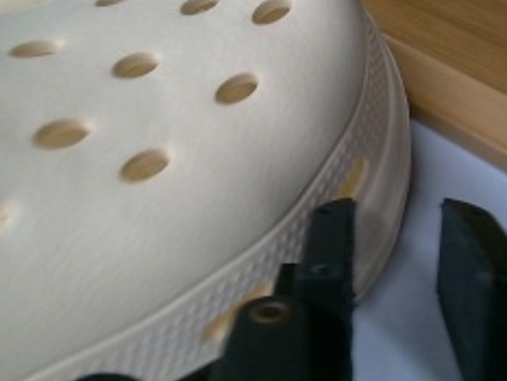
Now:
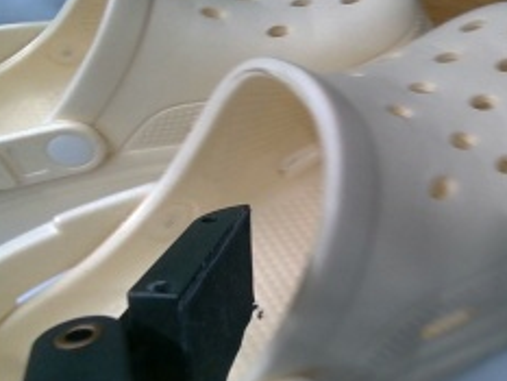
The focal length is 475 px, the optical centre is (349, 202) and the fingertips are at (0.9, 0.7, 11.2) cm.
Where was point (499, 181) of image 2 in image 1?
[117, 196]
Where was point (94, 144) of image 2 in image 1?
out of view
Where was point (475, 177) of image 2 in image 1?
[67, 194]
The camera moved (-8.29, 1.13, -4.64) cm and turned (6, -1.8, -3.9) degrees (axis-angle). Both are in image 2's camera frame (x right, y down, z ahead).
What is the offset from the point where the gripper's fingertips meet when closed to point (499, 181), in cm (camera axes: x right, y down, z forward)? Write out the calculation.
In image 1: (117, 196)
Lens distortion: small
Without the rotation = (117, 196) rotated by (-6, 1.8, 3.9) degrees = (134, 230)
Shift in x = 134 - 499 = -365 px
Pixels from centre = 134 - 349 = -215 px
Depth = (focal length * move right - pixels from centre * move ahead) / shift = (475 * (-8.29) - (-215) * (-4.64)) / (-365) = (-3937.75 - 997.6) / (-365) = -4935.35 / (-365) = 13.5 cm
Right of the camera = (x - centre x) * depth / focal length = (499 - 349) * 13.5 / 475 = 4.3 cm
Down from the camera = (y - centre y) * depth / focal length = (181 - 202) * 13.5 / 475 = -0.6 cm
From the fingertips = (right, down, depth) - fingertips = (4.3, -0.6, 13.5) - (0.9, 0.7, 11.2) = (3.4, -1.3, 2.3) cm
Between the fingers? no
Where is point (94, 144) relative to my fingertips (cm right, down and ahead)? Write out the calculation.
In image 1: out of view, so can't triangulate
Depth by eye ~ 19.4 cm
Right of the camera = (x - centre x) * depth / focal length = (94 - 349) * 19.4 / 475 = -10.4 cm
Down from the camera = (y - centre y) * depth / focal length = (144 - 202) * 19.4 / 475 = -2.4 cm
From the fingertips = (right, down, depth) - fingertips = (-10.4, -2.4, 19.4) - (0.9, 0.7, 11.2) = (-11.3, -3.1, 8.2) cm
Between the fingers? no
